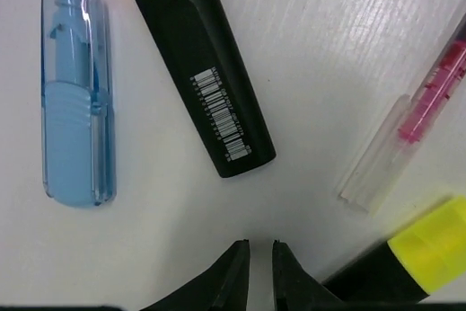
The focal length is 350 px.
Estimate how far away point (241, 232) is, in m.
0.15
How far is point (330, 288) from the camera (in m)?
0.14
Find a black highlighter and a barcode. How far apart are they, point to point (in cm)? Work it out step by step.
Black highlighter: at (186, 21), depth ≈ 11.3 cm
Barcode: at (214, 97), depth ≈ 12.2 cm
Difference across the image ≈ 2.4 cm
Depth difference = 12.2 - 11.3 = 0.9 cm
Distance = √(difference across the image² + depth difference²) = √(2.4² + 0.9²) = 2.6 cm
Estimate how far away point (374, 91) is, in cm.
12.5
